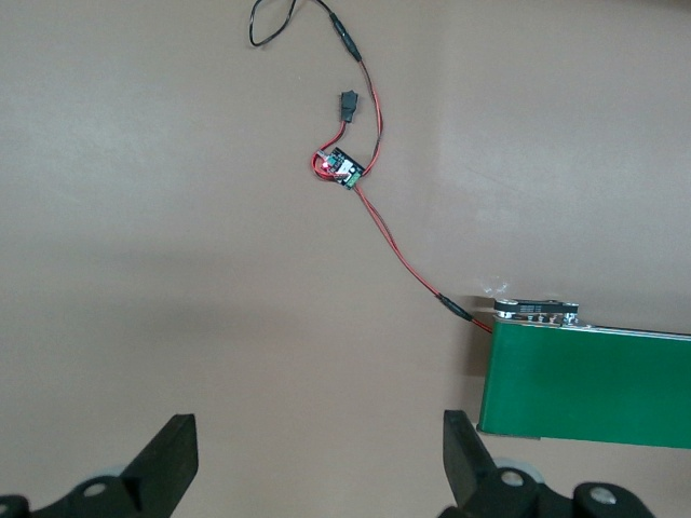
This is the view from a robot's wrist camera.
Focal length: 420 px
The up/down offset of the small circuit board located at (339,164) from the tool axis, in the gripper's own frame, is 0.16 m up.
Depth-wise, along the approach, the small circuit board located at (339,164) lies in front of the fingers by 0.40 m.
